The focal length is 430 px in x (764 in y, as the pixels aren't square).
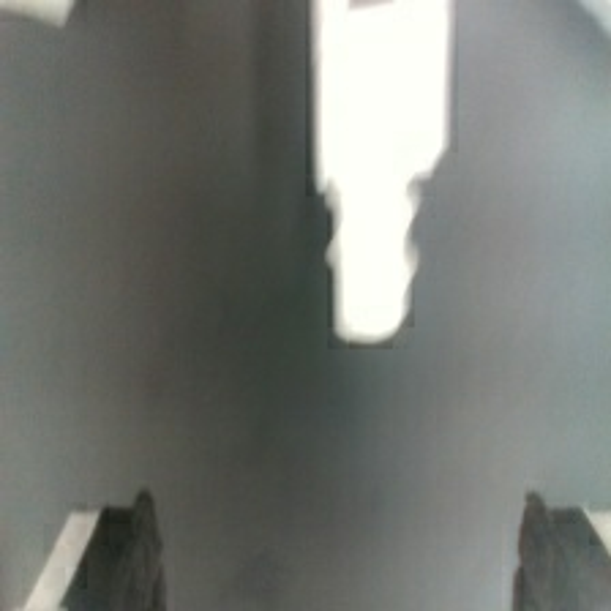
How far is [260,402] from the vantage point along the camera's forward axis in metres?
0.152

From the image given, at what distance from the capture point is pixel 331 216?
0.144 metres

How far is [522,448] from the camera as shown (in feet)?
0.513

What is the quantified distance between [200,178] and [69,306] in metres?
0.051

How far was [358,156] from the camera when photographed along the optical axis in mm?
142

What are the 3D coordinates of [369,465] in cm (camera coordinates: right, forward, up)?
(2.2, 15.6, -3.4)

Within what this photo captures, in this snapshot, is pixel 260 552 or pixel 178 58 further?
pixel 260 552

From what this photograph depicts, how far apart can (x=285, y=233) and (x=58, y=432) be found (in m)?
0.089

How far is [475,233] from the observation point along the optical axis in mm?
147

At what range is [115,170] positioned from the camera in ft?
0.456

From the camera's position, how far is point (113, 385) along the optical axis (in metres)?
0.149

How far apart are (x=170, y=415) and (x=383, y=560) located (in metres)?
0.083

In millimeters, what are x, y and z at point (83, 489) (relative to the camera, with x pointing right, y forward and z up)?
(-81, 155, -38)

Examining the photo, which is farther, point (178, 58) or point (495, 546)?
point (495, 546)

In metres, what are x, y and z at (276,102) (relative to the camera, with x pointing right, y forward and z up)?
(-0.011, 0.138, 0.036)

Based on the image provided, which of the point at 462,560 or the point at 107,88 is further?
the point at 462,560

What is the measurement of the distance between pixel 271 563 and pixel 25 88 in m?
0.121

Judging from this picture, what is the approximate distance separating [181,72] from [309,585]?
0.111m

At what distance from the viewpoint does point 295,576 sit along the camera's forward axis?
0.161 meters

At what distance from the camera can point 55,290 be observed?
144mm
